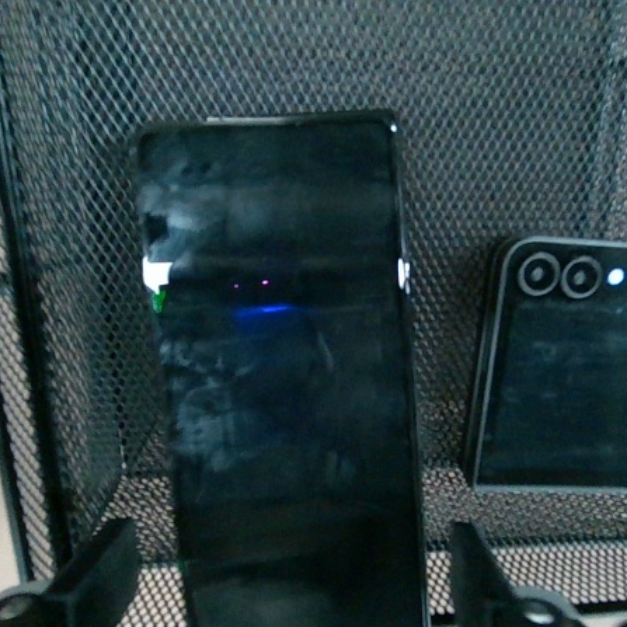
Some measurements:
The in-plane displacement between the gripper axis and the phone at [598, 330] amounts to 9 centimetres right and 6 centimetres up.
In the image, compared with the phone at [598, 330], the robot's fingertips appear lower.
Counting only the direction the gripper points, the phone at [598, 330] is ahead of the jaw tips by 1 centimetre.
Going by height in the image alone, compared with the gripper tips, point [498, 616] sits lower.
